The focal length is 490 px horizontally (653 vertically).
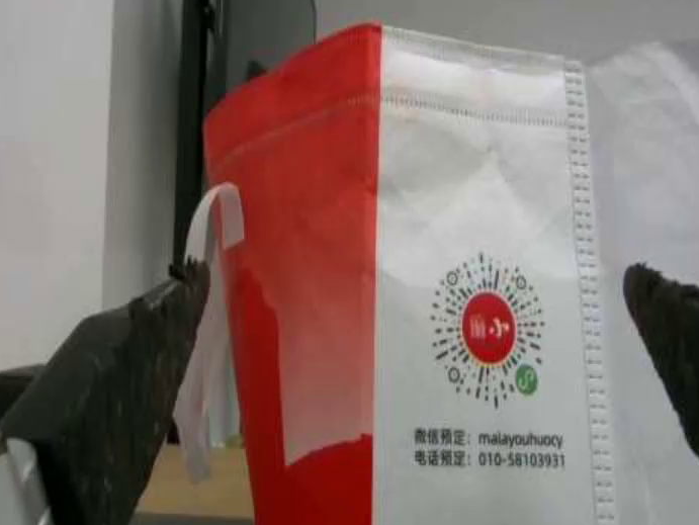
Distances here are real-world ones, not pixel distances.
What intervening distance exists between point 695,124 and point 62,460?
9.40 inches

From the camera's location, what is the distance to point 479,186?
0.207 m

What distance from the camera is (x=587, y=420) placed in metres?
0.188

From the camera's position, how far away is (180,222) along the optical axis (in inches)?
39.42

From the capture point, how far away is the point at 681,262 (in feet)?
0.644

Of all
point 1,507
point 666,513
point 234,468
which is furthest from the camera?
point 234,468

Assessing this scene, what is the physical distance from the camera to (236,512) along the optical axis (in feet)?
1.926

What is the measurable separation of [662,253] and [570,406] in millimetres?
64

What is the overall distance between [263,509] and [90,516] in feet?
0.538

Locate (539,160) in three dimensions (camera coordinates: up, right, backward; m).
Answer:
(0.034, 0.084, -0.212)

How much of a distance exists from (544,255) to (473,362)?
48 mm

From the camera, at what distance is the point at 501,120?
21.5 cm

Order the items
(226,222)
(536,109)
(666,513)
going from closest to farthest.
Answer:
(666,513), (536,109), (226,222)

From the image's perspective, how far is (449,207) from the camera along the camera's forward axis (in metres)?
0.203

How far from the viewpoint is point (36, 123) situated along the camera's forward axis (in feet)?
2.961

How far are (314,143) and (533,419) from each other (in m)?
0.128

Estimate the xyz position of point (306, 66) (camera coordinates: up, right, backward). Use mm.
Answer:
(68, -20, -229)

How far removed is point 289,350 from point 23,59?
0.936m

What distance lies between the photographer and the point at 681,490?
0.602ft

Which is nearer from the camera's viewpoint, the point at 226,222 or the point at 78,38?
the point at 226,222

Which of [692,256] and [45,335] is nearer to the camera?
[692,256]

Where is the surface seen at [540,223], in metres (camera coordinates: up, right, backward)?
(0.013, 0.082, -0.205)

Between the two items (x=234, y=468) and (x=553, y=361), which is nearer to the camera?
(x=553, y=361)
